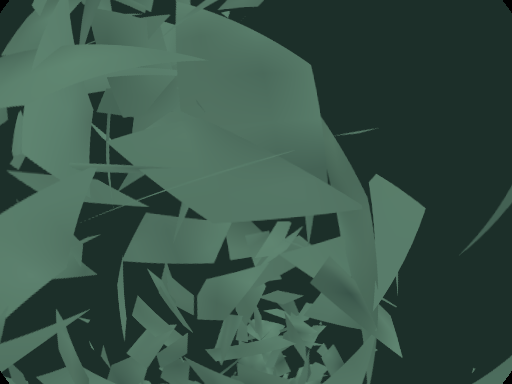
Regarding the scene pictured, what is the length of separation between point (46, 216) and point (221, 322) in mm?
385

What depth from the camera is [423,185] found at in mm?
162

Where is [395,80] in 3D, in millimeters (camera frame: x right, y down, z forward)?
(149, -119, 137)

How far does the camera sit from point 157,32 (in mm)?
183

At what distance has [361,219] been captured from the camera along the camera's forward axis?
0.486 ft

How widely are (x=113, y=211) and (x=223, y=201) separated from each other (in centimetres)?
35.0

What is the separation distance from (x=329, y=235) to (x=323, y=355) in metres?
0.493

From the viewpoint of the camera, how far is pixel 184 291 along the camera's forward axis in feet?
0.975

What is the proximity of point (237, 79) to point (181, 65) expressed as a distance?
63 millimetres

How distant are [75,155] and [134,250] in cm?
16.6

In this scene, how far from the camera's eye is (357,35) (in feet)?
0.452

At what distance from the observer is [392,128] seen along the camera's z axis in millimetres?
171

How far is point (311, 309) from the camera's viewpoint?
0.373m

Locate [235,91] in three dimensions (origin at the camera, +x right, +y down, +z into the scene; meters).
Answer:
(-0.021, -0.105, 0.177)

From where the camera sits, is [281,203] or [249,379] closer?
[281,203]

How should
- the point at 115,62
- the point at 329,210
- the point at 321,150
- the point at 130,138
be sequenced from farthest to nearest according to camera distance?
the point at 321,150 → the point at 130,138 → the point at 329,210 → the point at 115,62

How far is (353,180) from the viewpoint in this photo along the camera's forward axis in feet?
0.500

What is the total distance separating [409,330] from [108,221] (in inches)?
27.83

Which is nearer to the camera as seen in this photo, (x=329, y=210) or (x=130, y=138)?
(x=329, y=210)

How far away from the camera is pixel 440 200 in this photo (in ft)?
0.474

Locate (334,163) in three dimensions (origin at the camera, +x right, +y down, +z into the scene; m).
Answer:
(0.092, -0.034, 0.207)

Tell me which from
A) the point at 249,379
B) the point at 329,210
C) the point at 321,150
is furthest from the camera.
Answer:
the point at 249,379

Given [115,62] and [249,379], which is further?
[249,379]
